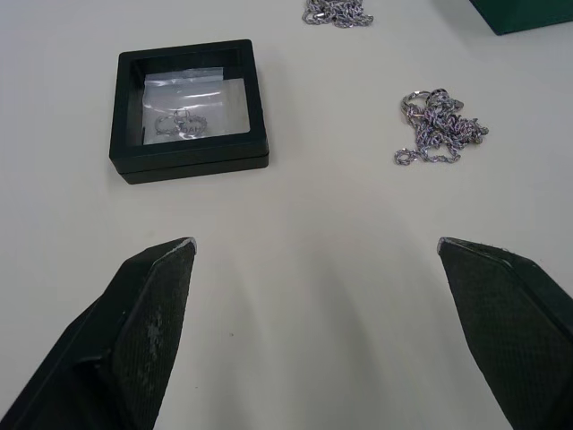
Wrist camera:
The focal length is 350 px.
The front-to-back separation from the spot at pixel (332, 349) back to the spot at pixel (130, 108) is 3.2cm.
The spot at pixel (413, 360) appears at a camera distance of 13.1cm.
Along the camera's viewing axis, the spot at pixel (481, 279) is 8.0cm out.
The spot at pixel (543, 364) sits 6.2cm from the camera.
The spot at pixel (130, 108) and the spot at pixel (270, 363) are 13.1cm apart.
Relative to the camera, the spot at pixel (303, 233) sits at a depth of 15.7cm.
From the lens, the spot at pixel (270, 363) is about 13.2cm away.
